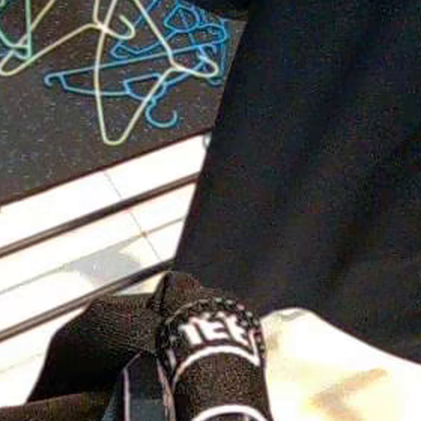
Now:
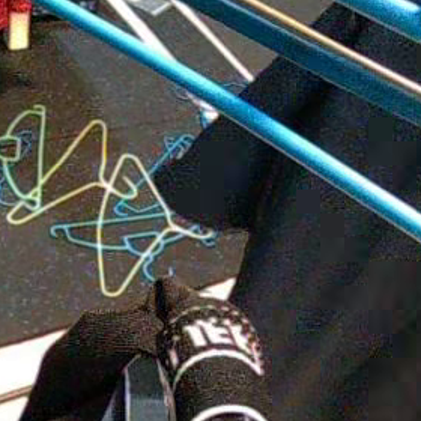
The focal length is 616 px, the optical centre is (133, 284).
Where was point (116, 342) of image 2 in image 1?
on the gripper
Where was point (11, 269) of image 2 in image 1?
[6, 124]
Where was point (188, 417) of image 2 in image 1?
on the gripper
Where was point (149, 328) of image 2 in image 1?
on the gripper
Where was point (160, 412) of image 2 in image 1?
on the gripper
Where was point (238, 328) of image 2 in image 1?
on the gripper
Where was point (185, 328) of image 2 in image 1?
on the gripper
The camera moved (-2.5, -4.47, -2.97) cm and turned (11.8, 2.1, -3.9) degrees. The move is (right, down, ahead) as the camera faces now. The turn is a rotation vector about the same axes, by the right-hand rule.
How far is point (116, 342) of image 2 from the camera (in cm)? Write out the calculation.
In image 1: it moves with the camera, so can't triangulate
Depth by eye: about 11.4 cm
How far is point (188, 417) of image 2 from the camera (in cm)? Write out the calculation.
In image 1: it moves with the camera, so can't triangulate
Depth by eye: about 8.3 cm
